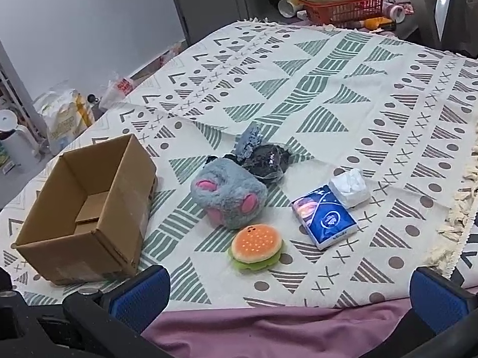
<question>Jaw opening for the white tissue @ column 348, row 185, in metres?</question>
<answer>roughly 0.041 metres</answer>
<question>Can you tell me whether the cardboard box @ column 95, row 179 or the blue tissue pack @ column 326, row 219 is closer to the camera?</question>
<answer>The blue tissue pack sits closer.</answer>
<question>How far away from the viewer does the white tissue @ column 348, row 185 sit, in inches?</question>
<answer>Close to 18.0 inches.</answer>
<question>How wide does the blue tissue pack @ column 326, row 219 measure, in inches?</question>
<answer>Around 2.1 inches, I'd say.</answer>
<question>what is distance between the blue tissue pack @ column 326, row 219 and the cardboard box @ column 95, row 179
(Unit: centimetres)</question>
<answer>Around 39.4 centimetres.</answer>
